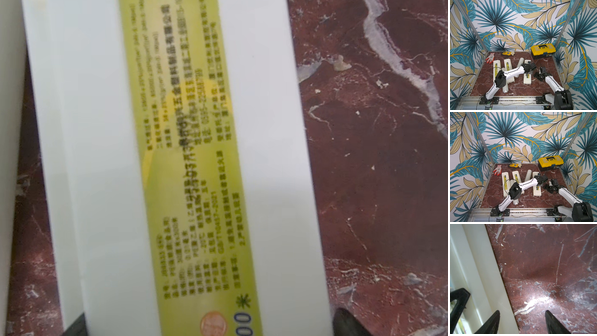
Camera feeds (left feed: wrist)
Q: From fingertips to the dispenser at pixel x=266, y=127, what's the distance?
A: roughly 6.3 cm
